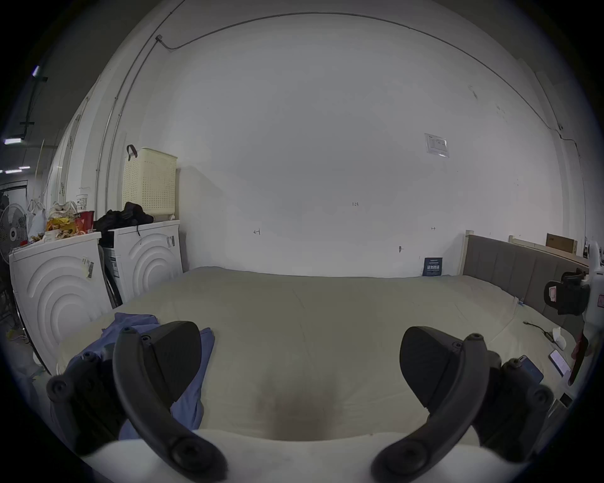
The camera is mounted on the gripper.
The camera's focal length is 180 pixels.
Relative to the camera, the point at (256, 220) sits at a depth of 116 cm.
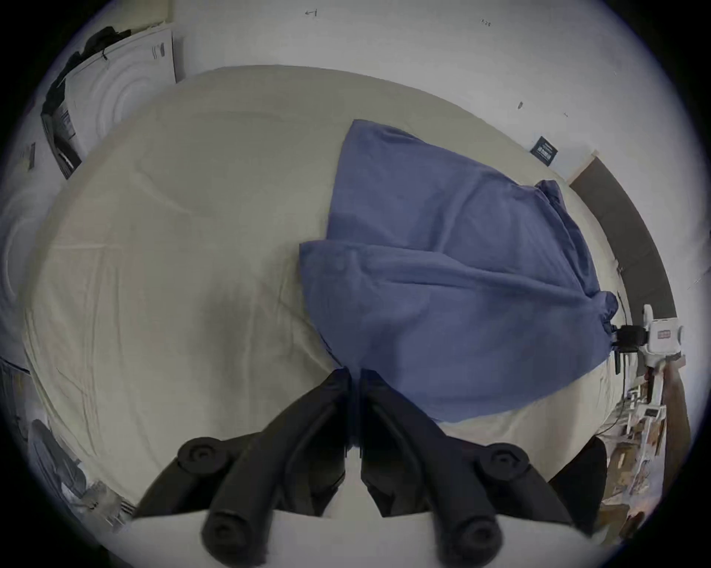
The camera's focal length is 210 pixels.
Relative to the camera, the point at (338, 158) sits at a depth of 21 cm.
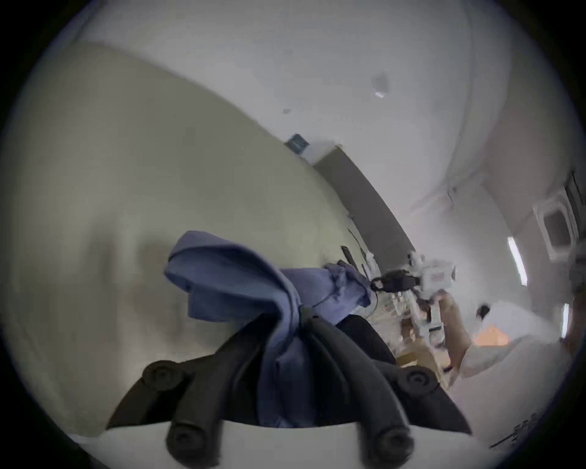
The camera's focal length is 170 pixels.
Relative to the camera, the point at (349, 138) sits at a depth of 142 cm.
